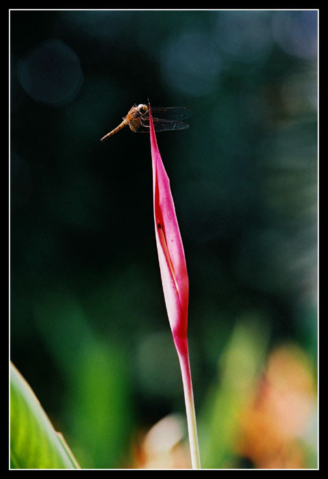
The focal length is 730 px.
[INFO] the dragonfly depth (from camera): 38 centimetres
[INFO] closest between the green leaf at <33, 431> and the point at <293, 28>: the green leaf at <33, 431>
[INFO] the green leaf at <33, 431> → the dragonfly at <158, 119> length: 17 centimetres
